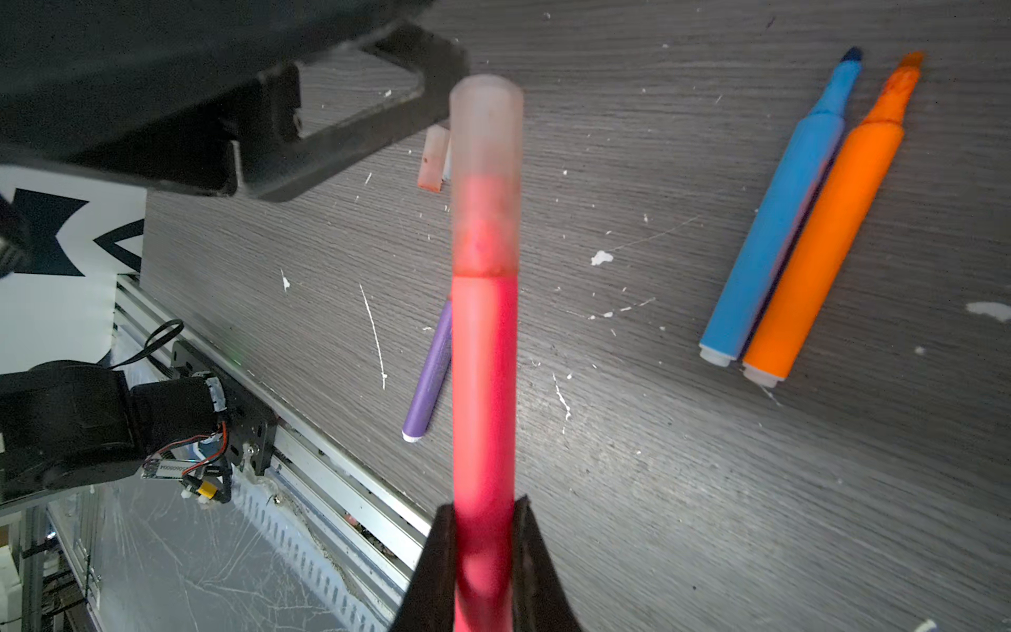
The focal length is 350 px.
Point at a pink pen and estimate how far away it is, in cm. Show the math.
Location: (482, 543)
Edge pixels: (452, 353), (516, 353)
Size in the image = 516 - 452 = 64 px
Actual size ≈ 1.4 cm
Distance = focal length * actual size / size in the image = 350 * 1.4 / 64 = 7.7 cm
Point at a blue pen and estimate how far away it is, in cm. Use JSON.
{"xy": [812, 146], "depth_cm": 13.7}
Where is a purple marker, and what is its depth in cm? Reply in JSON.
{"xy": [437, 363], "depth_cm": 22.8}
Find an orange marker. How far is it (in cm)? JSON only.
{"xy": [872, 143], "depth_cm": 12.9}
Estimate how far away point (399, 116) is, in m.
0.108
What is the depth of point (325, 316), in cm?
29.9
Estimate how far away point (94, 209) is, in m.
0.479
